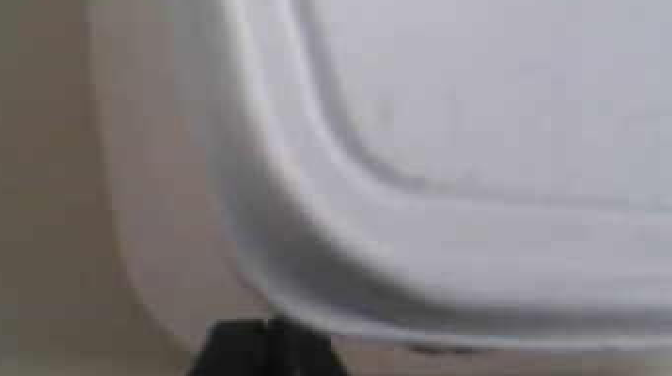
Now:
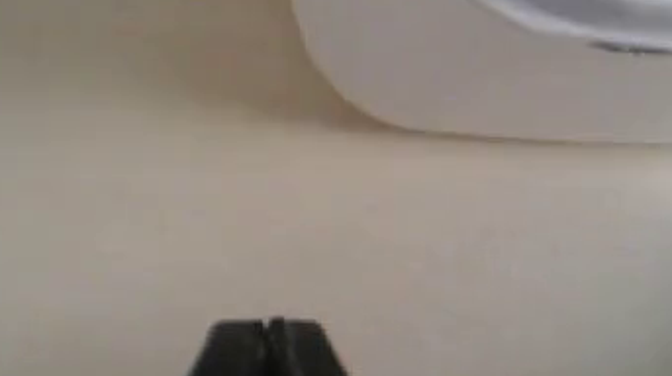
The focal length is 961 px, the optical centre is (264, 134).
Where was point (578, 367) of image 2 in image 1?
out of view
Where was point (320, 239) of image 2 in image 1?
out of view
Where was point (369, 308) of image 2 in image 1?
out of view
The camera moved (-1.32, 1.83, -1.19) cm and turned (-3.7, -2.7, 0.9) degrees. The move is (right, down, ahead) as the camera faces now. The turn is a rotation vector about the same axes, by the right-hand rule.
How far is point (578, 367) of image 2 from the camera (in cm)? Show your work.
Match in image 1: out of view, so can't triangulate
Depth ≈ 18.1 cm
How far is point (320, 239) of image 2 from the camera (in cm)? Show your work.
Match in image 1: out of view, so can't triangulate
Depth ≈ 17.1 cm
